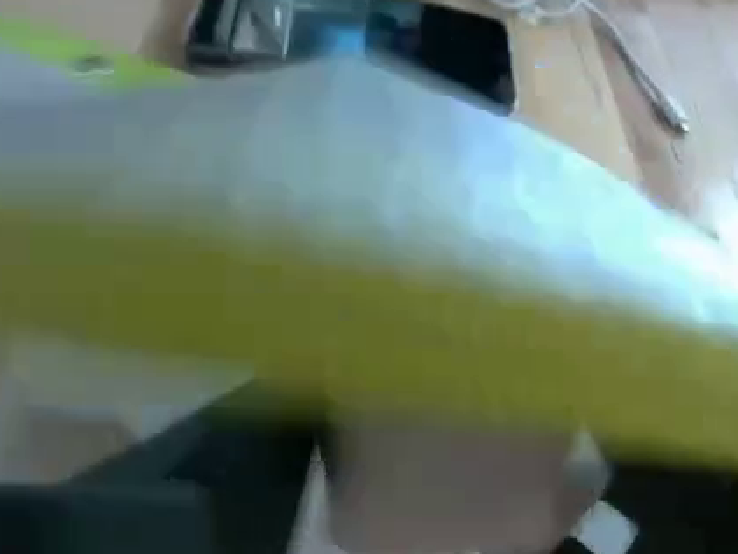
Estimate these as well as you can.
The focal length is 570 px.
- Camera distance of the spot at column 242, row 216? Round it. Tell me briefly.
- The spot at column 242, row 216 is at a depth of 0.07 m.
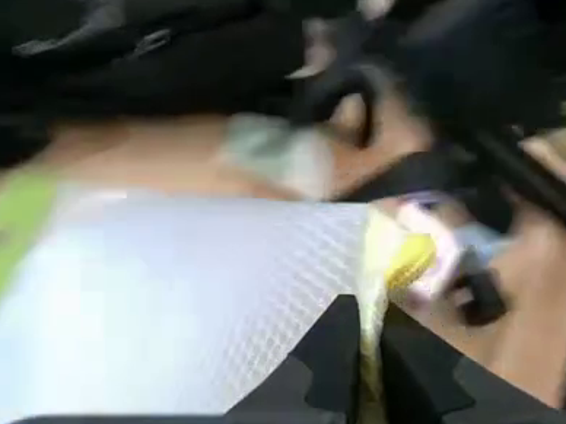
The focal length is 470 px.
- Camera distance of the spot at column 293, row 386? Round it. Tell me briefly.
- The spot at column 293, row 386 is at a depth of 0.06 m.
